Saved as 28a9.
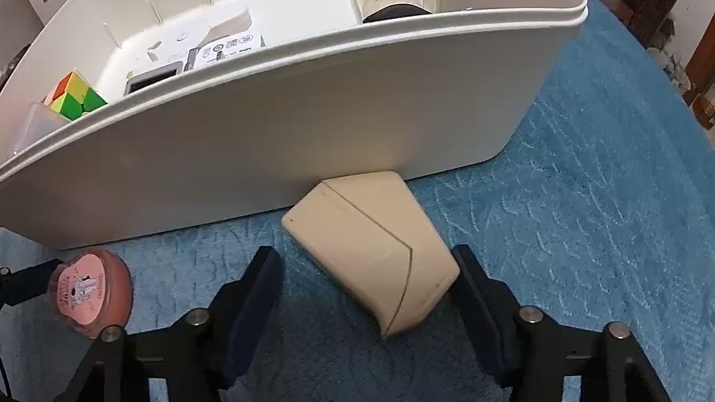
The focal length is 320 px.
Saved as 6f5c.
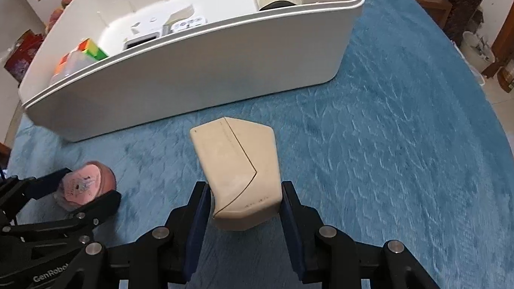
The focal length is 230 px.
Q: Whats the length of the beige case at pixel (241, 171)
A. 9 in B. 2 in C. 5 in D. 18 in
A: B. 2 in
